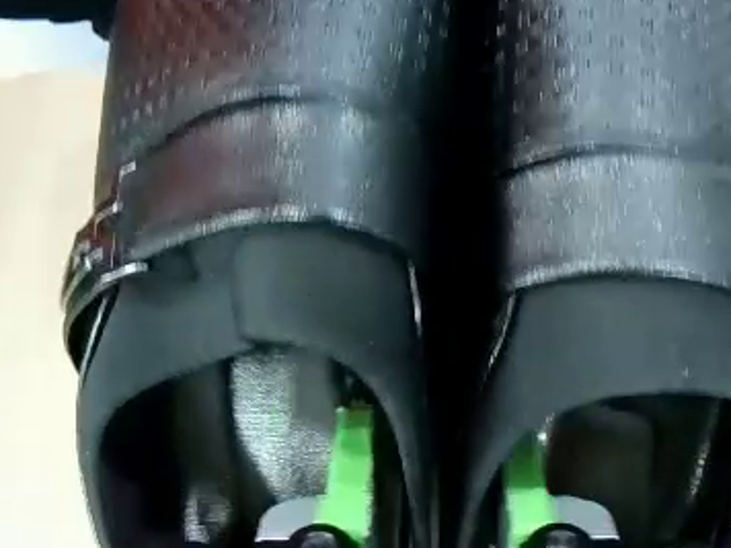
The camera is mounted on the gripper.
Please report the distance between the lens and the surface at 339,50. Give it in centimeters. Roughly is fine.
12 centimetres
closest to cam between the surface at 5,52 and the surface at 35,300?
the surface at 35,300
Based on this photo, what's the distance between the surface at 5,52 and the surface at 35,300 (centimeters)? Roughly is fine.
96 centimetres
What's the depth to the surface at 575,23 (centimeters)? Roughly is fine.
12 centimetres
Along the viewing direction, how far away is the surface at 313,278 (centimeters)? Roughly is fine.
11 centimetres
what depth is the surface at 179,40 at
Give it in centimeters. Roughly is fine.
12 centimetres
